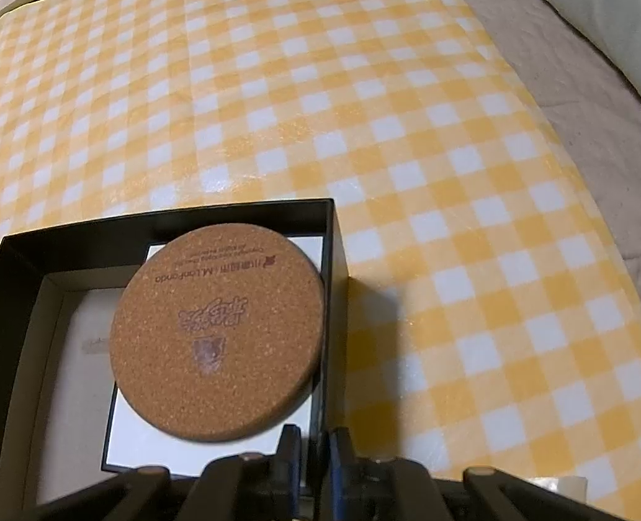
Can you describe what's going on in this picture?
A black-sided open box sits on a yellow and white checked tablecloth, with a round brown cork disc and a flat white square piece inside it. Dark gripper fingers reach in from the bottom edge, with one on each side of the box's right wall. A greyish-beige fabric surface shows in the top right corner.
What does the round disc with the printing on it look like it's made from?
Cork
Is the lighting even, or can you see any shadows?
The scene is fairly bright, with a soft shadow falling on the cloth to the right of the box.
What's the distance between the cork coaster at (218,335) and the spot at pixel (410,81)?
roughly 9.1 inches
